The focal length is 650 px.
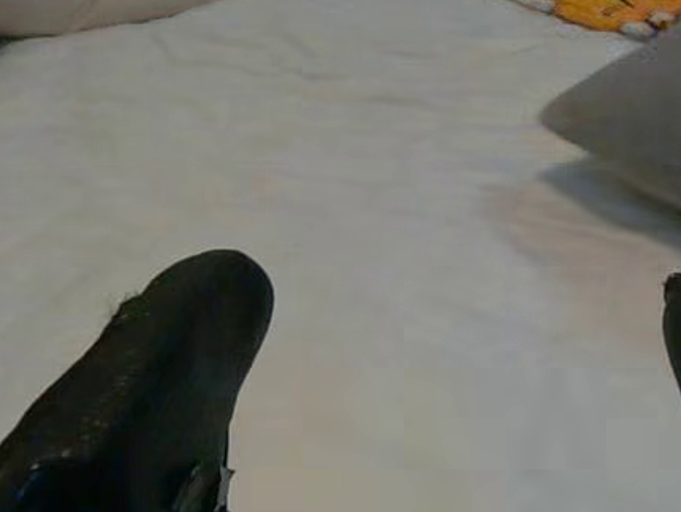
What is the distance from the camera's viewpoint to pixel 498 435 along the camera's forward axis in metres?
0.318

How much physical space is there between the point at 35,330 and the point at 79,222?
131 millimetres

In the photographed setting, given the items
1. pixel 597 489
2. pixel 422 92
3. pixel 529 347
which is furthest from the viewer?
pixel 422 92

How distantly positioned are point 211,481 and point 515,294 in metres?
0.336

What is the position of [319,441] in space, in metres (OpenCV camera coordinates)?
(-0.010, 0.094, 0.334)

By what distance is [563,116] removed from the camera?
0.448m

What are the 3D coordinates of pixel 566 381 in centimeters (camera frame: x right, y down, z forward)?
(12.0, 6.7, 33.6)

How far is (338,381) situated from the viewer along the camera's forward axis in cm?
36.4

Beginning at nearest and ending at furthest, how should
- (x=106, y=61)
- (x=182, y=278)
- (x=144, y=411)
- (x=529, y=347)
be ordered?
(x=144, y=411) < (x=182, y=278) < (x=529, y=347) < (x=106, y=61)

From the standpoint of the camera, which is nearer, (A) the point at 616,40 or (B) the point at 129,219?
(B) the point at 129,219

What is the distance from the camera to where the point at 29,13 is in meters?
0.974

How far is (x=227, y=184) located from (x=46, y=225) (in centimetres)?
14.8

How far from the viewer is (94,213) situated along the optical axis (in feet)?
1.840

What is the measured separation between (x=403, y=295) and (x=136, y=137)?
0.382 meters

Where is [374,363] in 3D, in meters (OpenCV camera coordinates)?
(0.020, 0.061, 0.370)

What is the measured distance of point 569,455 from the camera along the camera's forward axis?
30.2cm

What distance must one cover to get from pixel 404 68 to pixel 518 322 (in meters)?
0.422

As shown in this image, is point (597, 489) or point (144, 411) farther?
point (597, 489)

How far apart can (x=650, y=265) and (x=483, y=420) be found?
161mm

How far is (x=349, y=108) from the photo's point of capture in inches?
25.58

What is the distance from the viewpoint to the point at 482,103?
615 mm

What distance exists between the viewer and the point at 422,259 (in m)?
0.439

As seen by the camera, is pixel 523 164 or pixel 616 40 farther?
pixel 616 40
